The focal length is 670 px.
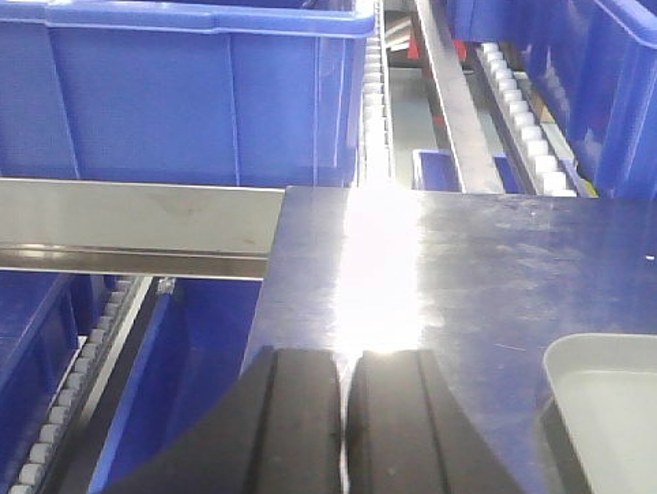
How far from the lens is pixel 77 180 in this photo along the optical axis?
1.867 ft

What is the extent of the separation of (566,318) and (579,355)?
5.4 centimetres

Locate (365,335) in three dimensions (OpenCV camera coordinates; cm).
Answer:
(2.1, 4.8, 37.1)

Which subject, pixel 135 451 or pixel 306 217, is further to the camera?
pixel 135 451

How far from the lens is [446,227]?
489 mm

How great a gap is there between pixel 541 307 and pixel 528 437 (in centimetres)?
11.3

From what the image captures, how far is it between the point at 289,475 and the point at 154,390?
2.971 feet

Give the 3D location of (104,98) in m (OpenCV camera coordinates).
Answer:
(-0.175, -0.116, 0.526)

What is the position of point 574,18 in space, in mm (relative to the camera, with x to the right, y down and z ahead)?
(233, -216, 639)

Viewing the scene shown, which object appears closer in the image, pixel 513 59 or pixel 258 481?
pixel 258 481

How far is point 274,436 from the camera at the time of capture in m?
0.092

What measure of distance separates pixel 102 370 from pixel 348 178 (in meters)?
0.771

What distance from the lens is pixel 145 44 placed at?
49.4 centimetres

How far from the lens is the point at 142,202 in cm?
57.4

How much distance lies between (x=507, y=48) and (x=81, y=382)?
830mm

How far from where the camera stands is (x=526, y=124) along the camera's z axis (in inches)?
28.10

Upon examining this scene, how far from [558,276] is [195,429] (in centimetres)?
38.3

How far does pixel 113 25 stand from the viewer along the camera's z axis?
47.4cm

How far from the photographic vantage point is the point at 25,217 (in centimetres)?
59.1

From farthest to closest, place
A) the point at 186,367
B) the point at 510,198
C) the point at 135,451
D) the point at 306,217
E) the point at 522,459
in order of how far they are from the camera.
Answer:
the point at 186,367 → the point at 135,451 → the point at 510,198 → the point at 306,217 → the point at 522,459

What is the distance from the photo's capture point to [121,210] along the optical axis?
1.909 ft

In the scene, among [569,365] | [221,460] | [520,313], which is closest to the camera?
[221,460]
